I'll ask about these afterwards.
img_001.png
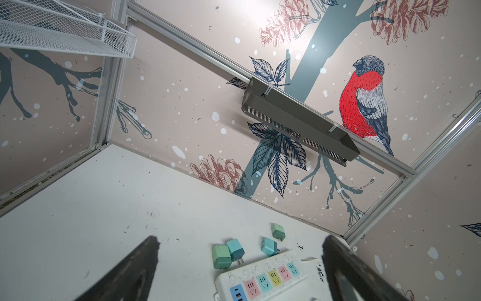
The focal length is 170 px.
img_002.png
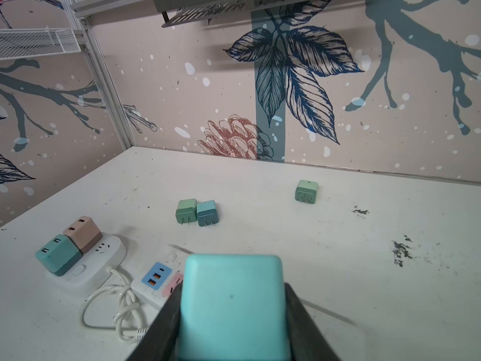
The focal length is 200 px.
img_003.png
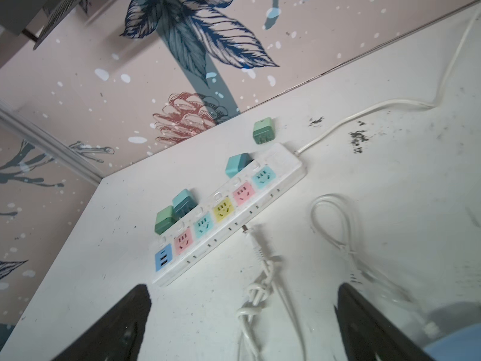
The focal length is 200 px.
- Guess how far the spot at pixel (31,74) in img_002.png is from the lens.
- About 539 mm from the camera.
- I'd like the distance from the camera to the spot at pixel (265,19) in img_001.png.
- I'd estimate 531 mm.
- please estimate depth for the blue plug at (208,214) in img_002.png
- Roughly 401 mm.
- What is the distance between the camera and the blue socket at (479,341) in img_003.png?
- Depth: 143 mm.
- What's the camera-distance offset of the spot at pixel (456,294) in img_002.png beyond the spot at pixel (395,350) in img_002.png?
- Roughly 41 mm farther from the camera.
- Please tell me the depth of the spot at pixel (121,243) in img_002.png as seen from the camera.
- 366 mm from the camera.
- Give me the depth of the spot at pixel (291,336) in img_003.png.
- Approximately 223 mm.
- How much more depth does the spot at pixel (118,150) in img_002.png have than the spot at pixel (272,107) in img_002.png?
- About 241 mm further away.
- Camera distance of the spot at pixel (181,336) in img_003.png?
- 284 mm from the camera.
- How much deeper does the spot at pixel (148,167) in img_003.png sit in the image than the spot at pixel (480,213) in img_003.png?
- The gap is 437 mm.
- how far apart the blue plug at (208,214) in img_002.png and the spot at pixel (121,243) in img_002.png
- Just about 165 mm.
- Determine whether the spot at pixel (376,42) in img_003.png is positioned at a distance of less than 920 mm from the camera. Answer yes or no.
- Yes.
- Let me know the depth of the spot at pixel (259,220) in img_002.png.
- Its depth is about 413 mm.
